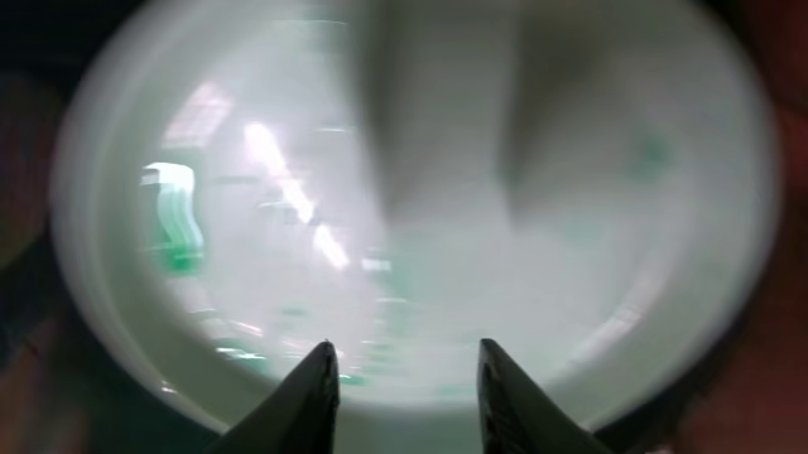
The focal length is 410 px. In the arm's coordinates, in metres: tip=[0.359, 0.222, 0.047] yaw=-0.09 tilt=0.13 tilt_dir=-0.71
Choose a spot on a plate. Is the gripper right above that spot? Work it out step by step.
Plate: pixel (405, 178)
Spot straight below the gripper: (386, 261)
Gap right in the image ≈ 0.006 m
Gap up in the image ≈ 0.030 m
Image right, in the arm's axes = (cos(yaw), sin(yaw)) = (cos(-0.09), sin(-0.09)) = (0.996, -0.090)
Image up, in the arm's axes = (-sin(yaw), cos(yaw)) = (0.090, 0.996)
Move = gap right × image right + gap up × image up = 0.006 × (0.996, -0.090) + 0.030 × (0.090, 0.996) = (0.009, 0.029) m
Target = tip + move = (0.359, 0.222) + (0.009, 0.029) = (0.368, 0.251) m
Length of the move = √(0.009² + 0.029²) = 0.030 m
Lined up (within 0.02 m)? 0.030 ≥ 0.02, so no
